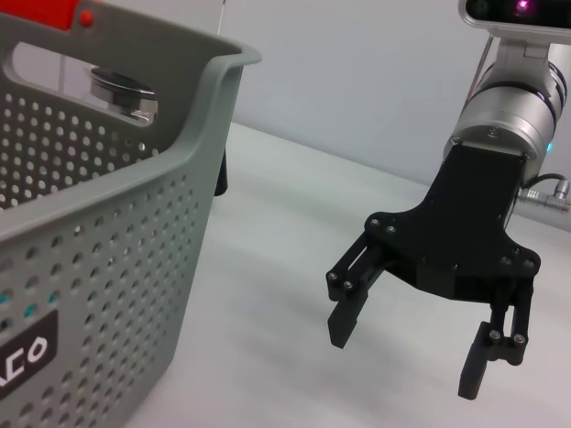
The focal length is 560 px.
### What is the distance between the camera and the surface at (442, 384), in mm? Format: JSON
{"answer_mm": 386}

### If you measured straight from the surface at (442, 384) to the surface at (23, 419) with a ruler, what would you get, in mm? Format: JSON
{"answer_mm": 281}

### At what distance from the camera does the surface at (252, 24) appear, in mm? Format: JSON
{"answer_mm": 838}

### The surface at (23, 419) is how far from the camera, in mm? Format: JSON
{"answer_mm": 190}

